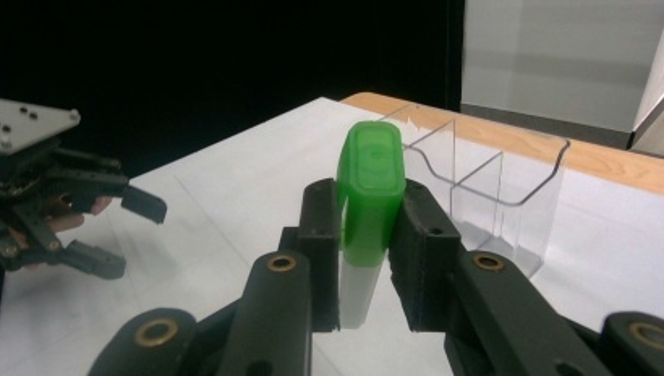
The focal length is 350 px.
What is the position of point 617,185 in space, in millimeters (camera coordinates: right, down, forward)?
(255, -2, 312)

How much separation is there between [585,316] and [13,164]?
15.34 inches

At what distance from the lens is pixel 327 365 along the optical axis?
22.2 cm

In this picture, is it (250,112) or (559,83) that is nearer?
(250,112)

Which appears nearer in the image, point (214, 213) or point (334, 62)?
point (214, 213)

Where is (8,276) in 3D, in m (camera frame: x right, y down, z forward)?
(-0.323, 0.088, 0.348)

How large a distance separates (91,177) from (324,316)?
0.305m

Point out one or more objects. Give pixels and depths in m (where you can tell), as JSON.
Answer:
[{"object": "green-capped tube", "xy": [370, 206], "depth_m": 0.090}, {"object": "clear organizer", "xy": [493, 183]}]

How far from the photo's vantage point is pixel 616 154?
0.388 meters

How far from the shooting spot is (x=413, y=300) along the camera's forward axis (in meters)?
0.080

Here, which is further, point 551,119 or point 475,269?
point 551,119

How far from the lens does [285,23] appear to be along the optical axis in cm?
103.2

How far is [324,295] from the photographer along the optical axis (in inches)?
3.12

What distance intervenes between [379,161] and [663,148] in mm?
1885

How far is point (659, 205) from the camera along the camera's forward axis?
0.931ft

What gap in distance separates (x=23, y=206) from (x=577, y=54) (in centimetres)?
177.4

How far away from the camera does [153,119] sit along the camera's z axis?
88.0 cm

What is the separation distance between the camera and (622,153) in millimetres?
390
